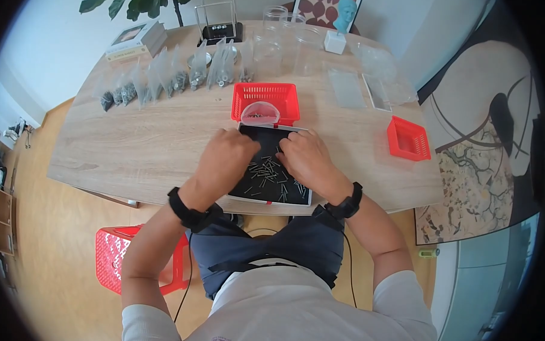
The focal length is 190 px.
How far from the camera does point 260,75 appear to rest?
51.4 cm

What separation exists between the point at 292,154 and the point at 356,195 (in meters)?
0.14

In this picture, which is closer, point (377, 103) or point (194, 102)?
point (194, 102)

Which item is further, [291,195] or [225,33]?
[225,33]

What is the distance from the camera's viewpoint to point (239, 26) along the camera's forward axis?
22.37 inches

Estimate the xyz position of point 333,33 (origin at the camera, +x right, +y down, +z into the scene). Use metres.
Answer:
(0.232, -0.492, 0.511)

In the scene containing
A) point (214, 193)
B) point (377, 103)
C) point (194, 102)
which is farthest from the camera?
point (377, 103)

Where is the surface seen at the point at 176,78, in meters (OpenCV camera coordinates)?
(-0.284, -0.270, 0.447)

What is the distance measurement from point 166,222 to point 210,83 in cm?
39.9

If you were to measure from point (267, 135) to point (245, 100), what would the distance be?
12.0 cm

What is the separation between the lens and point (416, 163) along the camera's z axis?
45.2 cm

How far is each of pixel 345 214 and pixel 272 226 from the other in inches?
33.59

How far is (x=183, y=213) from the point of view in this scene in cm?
25.7

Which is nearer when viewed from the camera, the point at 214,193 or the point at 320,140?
the point at 214,193

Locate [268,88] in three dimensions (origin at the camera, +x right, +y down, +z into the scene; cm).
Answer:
(-0.9, -21.1, 44.2)

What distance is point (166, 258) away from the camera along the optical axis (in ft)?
0.86

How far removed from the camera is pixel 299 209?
0.40m

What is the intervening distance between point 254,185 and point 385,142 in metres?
0.39

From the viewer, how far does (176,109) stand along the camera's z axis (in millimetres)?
452

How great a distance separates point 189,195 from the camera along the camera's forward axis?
0.862 feet

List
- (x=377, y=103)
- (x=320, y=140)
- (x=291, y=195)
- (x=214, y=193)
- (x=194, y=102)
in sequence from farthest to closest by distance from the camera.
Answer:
1. (x=377, y=103)
2. (x=194, y=102)
3. (x=291, y=195)
4. (x=320, y=140)
5. (x=214, y=193)

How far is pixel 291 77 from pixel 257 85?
0.14 m

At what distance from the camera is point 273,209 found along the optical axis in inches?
15.48
